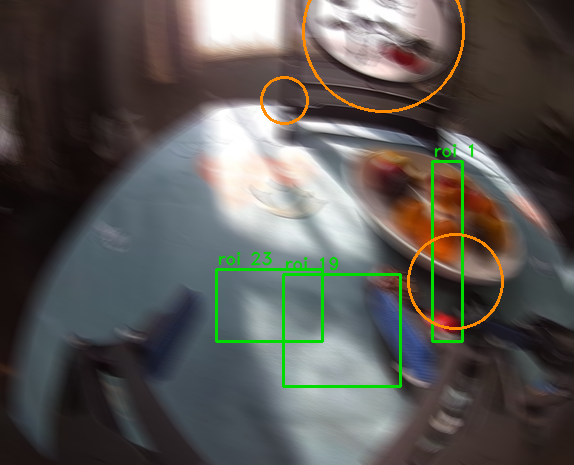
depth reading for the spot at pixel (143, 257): 18.4 centimeters
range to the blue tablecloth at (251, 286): 17.4 centimeters
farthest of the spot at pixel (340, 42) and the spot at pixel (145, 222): the spot at pixel (340, 42)
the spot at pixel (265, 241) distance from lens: 20.9 centimeters
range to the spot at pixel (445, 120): 35.3 centimeters
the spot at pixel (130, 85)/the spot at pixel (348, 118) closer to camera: the spot at pixel (348, 118)
